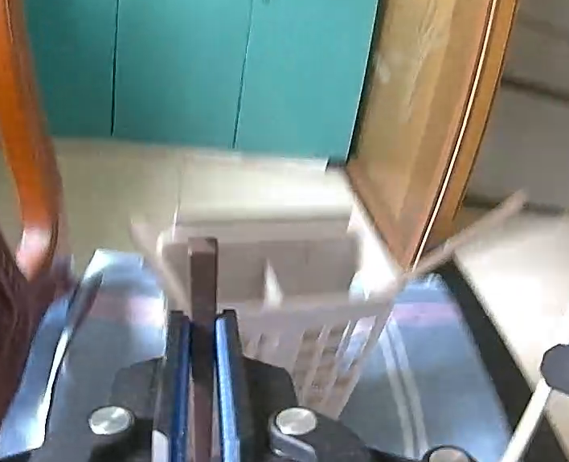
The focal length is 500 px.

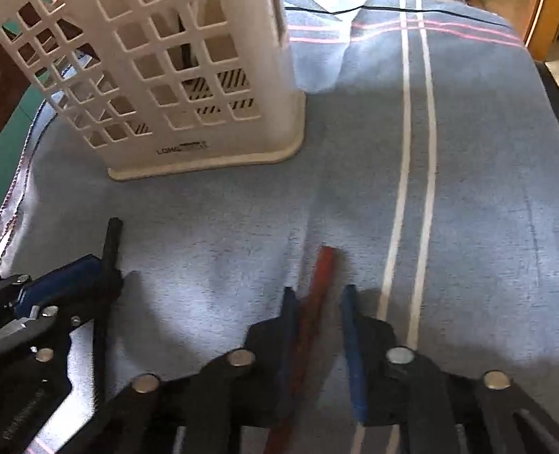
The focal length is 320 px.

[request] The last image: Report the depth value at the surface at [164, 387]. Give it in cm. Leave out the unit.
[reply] 7.6
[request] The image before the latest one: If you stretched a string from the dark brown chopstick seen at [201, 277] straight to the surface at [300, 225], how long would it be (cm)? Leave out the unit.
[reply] 23.3
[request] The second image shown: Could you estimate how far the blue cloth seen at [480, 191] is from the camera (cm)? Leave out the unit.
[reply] 12.7
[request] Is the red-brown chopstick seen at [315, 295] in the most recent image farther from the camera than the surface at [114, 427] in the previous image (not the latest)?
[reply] Yes
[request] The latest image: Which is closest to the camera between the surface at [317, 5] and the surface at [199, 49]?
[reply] surface at [199, 49]
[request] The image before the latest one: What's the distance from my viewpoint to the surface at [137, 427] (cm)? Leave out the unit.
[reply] 7.9
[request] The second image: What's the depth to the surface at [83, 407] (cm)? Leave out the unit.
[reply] 12.8
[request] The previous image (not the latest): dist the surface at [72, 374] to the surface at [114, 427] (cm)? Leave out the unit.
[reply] 32.2
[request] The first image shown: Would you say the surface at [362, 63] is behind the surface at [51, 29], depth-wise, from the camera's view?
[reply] Yes
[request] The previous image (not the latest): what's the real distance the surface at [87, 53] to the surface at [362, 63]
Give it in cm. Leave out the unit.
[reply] 92.7
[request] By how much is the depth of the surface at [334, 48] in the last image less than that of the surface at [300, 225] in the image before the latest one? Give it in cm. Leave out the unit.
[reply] 14.1
